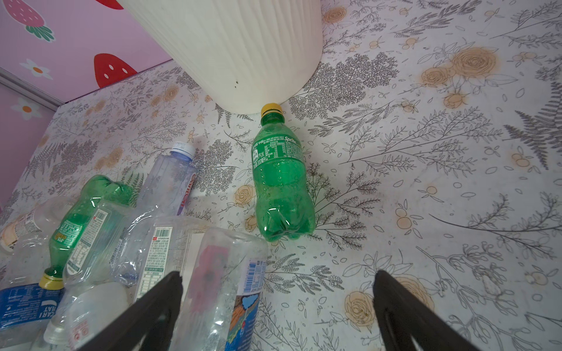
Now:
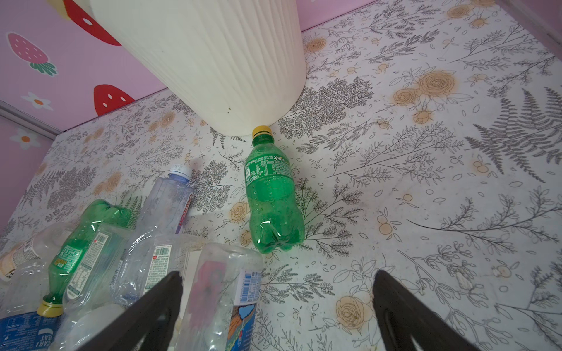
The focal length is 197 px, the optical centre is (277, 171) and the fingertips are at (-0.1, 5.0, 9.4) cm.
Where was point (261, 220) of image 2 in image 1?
[268, 207]
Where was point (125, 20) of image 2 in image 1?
out of view
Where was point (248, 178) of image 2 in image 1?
[255, 160]
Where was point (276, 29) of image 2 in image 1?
out of view
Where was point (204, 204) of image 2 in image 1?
[208, 186]
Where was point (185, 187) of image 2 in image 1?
[187, 166]
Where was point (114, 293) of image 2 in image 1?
[114, 272]
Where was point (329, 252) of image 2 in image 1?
[340, 244]
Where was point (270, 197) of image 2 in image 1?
[279, 182]
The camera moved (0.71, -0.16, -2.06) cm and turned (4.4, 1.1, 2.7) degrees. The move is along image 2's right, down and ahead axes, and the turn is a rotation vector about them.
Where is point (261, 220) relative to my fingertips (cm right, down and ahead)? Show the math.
In image 1: (268, 207)
Lens distortion: small
With the camera's turn undone = (268, 207) rotated by (-4.4, -1.1, -2.7) degrees = (266, 223)
Parallax in x = 266 - 261 = 5 px, too small to triangulate
Depth by eye ~ 20.7 cm
Right of the camera ~ -1.7 cm
Down from the camera ~ 4.9 cm
From the fingertips = (right, down, depth) - fingertips = (-1.7, 4.9, 20.7) - (-0.1, 5.0, 9.4) = (-1.6, -0.1, 11.3) cm
Between the fingers? no
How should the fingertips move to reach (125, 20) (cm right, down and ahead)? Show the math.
In image 1: out of view, so can't triangulate
Depth by eye ~ 18.3 cm
Right of the camera ~ -14.2 cm
Down from the camera ~ -13.1 cm
From the fingertips = (right, down, depth) - fingertips = (-14.2, -13.1, 18.3) - (-0.1, 5.0, 9.4) = (-14.1, -18.1, 8.9) cm
Between the fingers? no
